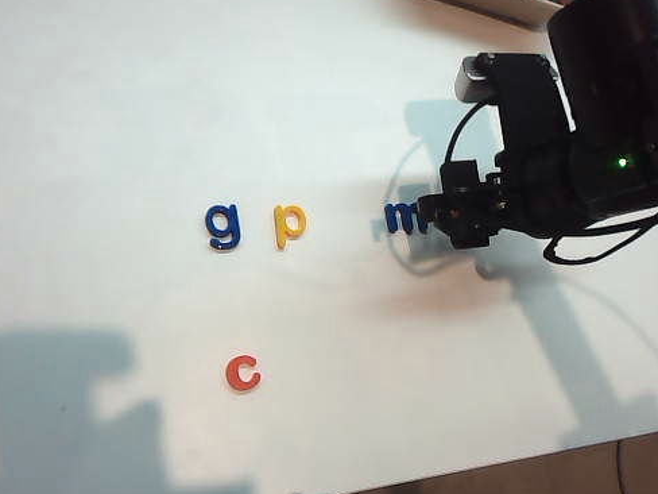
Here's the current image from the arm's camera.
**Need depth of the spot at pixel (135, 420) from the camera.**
About 39.8 cm.

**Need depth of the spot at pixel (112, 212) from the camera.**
About 43.1 cm.

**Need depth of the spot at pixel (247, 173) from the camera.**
About 46.5 cm.

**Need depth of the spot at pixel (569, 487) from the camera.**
About 129.9 cm.

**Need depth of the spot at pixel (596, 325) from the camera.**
About 51.4 cm.

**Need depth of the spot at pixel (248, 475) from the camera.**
About 40.6 cm.

